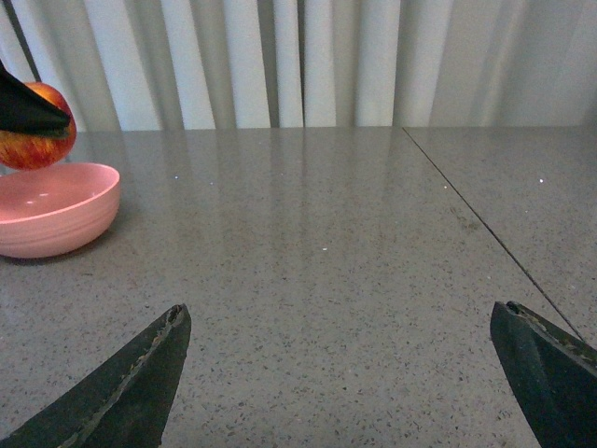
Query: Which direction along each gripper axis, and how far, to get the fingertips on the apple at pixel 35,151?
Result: left: 0.210 meters; down: 0.020 meters; forward: 0.197 meters
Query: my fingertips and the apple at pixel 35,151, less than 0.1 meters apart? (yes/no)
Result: no
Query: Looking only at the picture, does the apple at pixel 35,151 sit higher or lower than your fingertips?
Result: higher
